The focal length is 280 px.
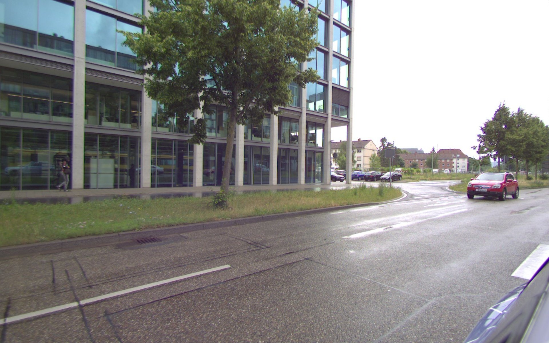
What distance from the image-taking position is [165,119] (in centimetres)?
1095

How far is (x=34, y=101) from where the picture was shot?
54.3ft

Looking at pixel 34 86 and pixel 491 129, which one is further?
pixel 491 129

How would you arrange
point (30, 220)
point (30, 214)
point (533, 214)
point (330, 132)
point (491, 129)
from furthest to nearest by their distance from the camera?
point (491, 129)
point (330, 132)
point (533, 214)
point (30, 214)
point (30, 220)

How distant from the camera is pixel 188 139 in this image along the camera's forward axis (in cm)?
1215

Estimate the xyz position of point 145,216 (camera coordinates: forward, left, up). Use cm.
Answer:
(796, 350, -130)

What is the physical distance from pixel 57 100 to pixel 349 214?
18.2m

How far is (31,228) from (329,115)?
2820cm

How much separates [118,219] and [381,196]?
43.6 ft

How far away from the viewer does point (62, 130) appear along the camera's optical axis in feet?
57.1

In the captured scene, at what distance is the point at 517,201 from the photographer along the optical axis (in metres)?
14.9

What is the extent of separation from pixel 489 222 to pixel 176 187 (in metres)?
17.0

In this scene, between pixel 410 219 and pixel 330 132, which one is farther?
pixel 330 132

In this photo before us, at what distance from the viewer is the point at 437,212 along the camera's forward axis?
10349 millimetres

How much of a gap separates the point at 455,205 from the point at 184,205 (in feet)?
38.3

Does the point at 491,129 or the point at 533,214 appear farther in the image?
the point at 491,129

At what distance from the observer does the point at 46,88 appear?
55.2ft

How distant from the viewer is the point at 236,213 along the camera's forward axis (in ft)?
28.4

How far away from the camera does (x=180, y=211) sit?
29.6 ft

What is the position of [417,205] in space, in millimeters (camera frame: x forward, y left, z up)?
(12385, -6379, -1583)

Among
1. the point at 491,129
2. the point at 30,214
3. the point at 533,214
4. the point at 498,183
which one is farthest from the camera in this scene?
the point at 491,129

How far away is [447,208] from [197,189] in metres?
14.2

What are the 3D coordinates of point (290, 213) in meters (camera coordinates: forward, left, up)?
(9.51, -0.65, -1.47)
